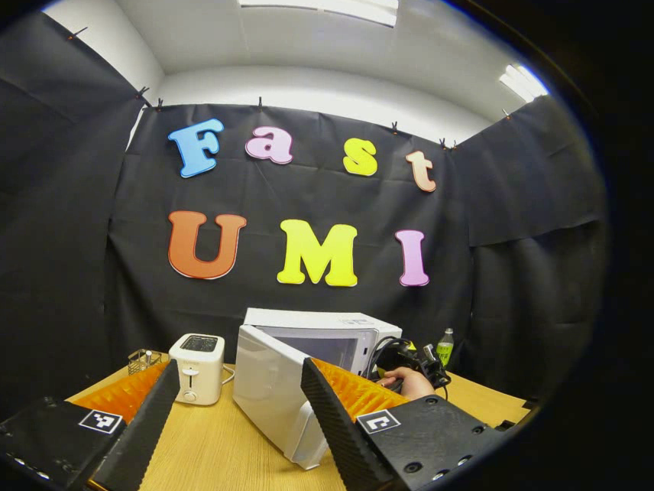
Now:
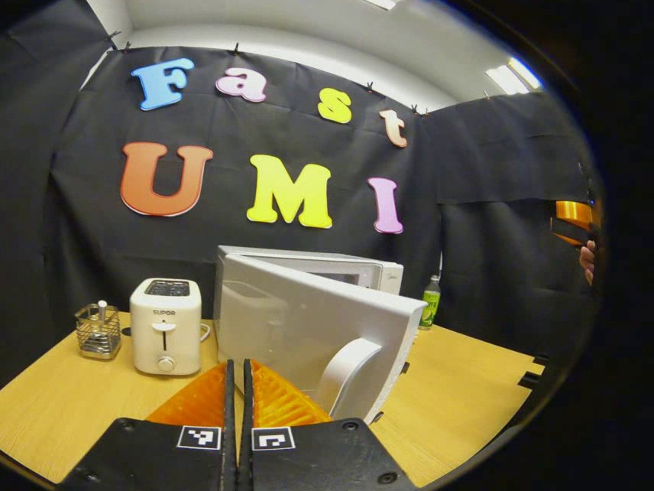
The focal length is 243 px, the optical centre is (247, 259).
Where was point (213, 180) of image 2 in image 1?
[247, 246]
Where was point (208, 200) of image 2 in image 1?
[242, 265]
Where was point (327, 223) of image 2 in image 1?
[352, 282]
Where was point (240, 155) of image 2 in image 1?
[271, 220]
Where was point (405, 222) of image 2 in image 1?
[431, 273]
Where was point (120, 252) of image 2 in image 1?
[169, 307]
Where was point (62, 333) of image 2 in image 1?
[116, 367]
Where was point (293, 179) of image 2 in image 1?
[321, 241]
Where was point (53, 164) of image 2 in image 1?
[110, 228]
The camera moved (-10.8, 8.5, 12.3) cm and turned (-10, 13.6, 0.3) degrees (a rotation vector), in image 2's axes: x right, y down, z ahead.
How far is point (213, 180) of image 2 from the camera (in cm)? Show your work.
Match in image 1: (247, 246)
Lens distortion: too large to triangulate
Estimated depth ~ 81.6 cm
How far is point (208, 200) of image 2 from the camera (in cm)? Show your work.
Match in image 1: (242, 265)
Lens distortion: too large to triangulate
Estimated depth ~ 81.6 cm
